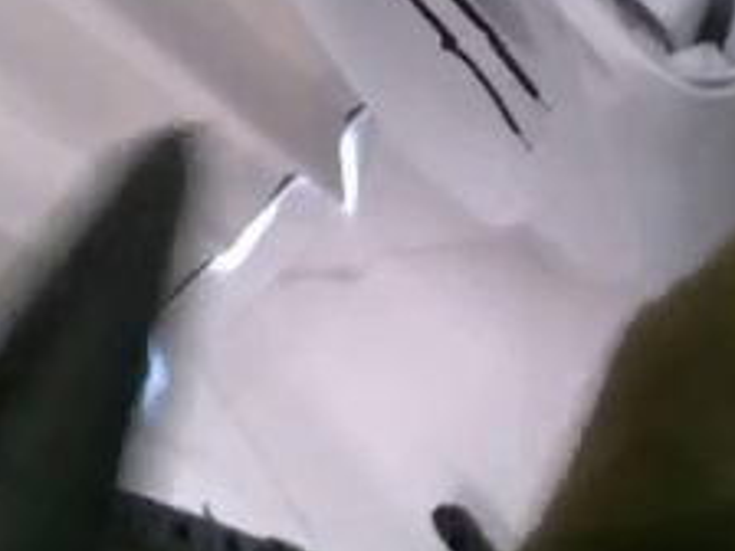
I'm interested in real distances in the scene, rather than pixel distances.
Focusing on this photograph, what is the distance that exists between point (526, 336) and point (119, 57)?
1.953 feet

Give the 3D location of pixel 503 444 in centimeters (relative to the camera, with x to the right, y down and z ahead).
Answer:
(16.5, 19.9, 128.6)

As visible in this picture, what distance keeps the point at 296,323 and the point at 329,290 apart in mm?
65

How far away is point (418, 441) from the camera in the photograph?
1345 mm

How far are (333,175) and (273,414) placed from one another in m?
0.345

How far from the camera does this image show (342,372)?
1.442 metres

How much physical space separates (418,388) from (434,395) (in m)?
0.025

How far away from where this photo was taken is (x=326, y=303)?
1504 mm

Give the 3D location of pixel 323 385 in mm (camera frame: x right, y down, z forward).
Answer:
(-55, 144, 1447)

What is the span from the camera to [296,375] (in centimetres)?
147.7

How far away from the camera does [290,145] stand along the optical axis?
1456mm

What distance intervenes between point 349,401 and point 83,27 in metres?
0.577

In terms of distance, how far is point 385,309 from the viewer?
1.447 metres

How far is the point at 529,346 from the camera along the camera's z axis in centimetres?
131.8

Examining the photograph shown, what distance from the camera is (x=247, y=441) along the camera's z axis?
1.473 meters

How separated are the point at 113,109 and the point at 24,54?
14.0cm

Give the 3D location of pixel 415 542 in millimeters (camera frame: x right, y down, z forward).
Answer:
(60, 314, 1293)

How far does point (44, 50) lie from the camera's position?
1.205 m
